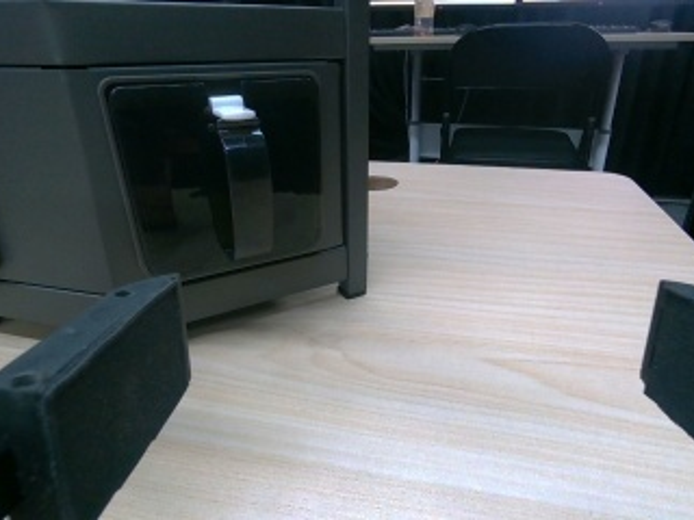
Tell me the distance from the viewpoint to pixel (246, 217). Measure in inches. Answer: 11 in
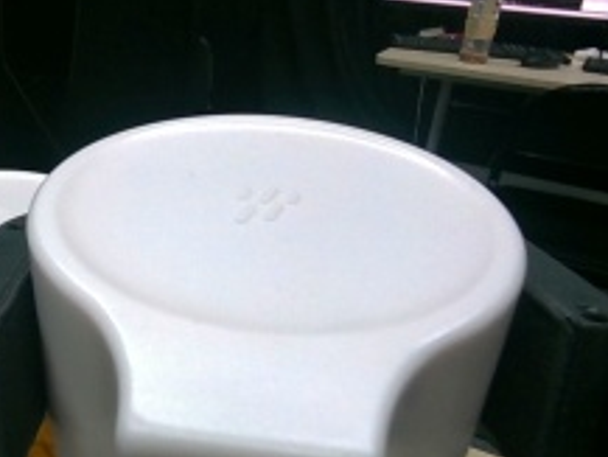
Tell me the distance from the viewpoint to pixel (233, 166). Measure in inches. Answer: 4 in
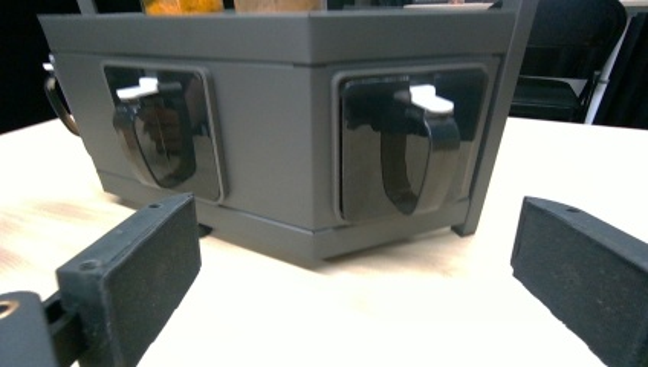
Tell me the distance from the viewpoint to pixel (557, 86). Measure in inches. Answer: 61 in
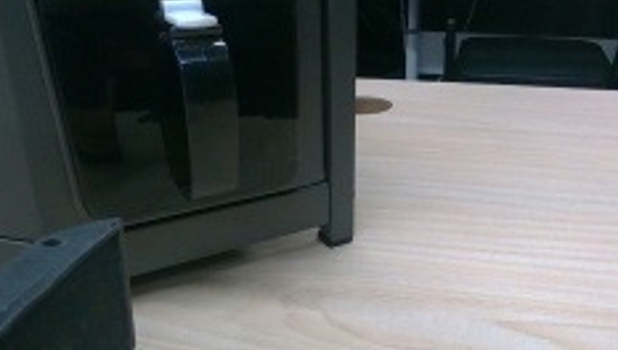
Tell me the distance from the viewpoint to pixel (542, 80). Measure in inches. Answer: 56 in
